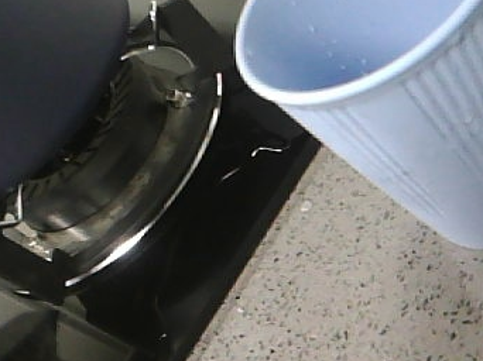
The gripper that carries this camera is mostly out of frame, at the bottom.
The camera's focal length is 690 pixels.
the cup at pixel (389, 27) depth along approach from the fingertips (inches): 5
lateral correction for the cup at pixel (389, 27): right
